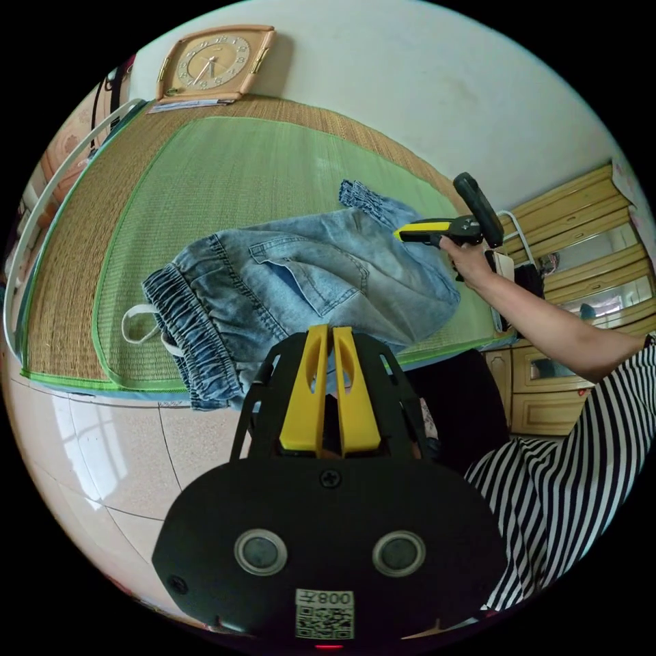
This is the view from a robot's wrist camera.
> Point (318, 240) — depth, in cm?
That's 34.0cm.
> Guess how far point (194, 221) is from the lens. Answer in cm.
25.9cm, roughly.
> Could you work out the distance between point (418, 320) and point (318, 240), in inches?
11.1in or so.
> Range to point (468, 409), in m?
It's about 0.471m away.
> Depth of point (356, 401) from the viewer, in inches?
It's 3.0in away.
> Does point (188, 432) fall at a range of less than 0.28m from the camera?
No
